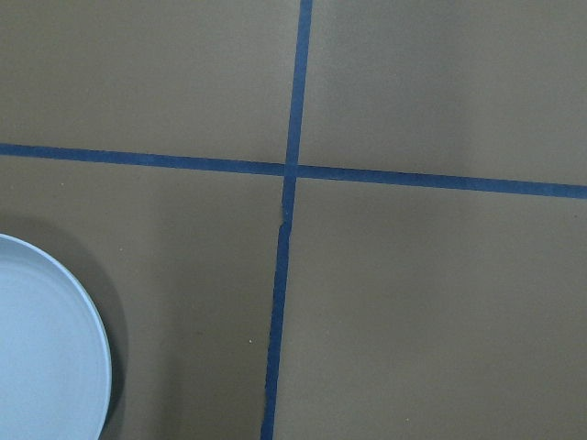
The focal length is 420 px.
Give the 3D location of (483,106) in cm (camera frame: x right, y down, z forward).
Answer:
(15.1, -9.0, 33.9)

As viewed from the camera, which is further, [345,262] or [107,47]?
[107,47]

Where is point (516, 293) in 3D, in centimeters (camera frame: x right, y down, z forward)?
(17.4, 5.9, 33.2)

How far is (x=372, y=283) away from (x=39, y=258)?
270 millimetres

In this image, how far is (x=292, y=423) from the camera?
1.119 feet

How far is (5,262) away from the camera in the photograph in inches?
14.00

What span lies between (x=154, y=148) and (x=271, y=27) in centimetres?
14.2

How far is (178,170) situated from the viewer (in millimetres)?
356

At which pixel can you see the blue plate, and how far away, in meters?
(42, 357), 0.354 meters

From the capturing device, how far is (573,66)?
0.335 meters

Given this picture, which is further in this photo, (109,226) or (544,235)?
(109,226)

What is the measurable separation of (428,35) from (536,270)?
20.7cm

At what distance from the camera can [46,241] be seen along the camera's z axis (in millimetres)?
363

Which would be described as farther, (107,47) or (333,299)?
(107,47)

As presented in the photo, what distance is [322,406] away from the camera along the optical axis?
1.115 feet

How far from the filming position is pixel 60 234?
36.2 cm

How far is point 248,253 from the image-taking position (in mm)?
349

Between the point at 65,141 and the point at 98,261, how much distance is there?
10.8cm
